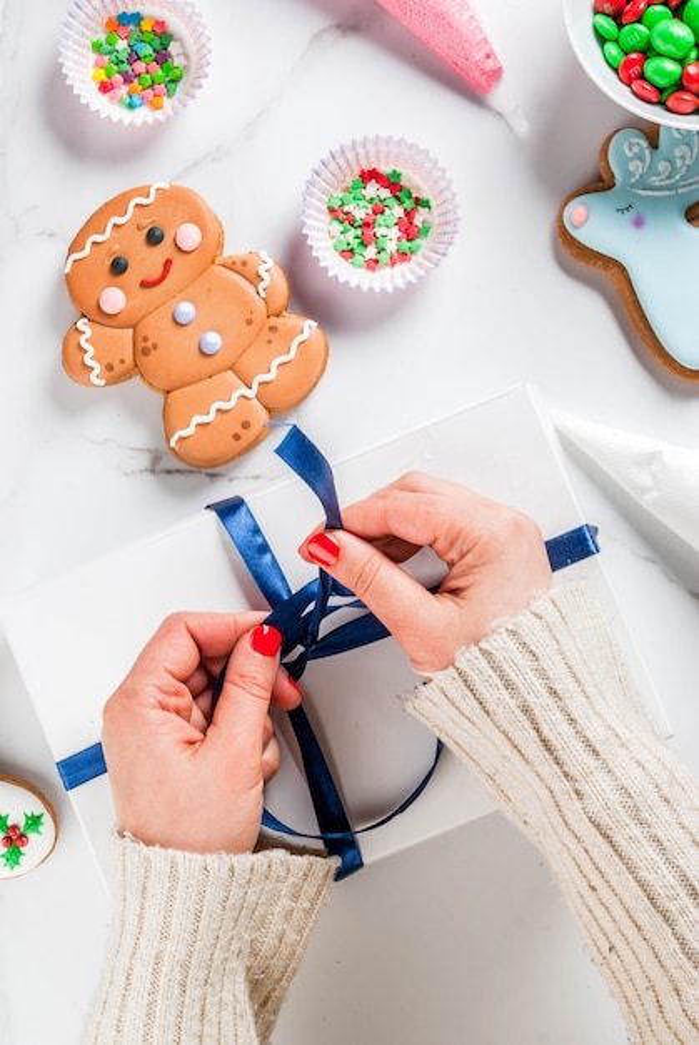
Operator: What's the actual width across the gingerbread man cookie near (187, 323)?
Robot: 82 millimeters
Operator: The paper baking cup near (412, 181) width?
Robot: 58 millimeters
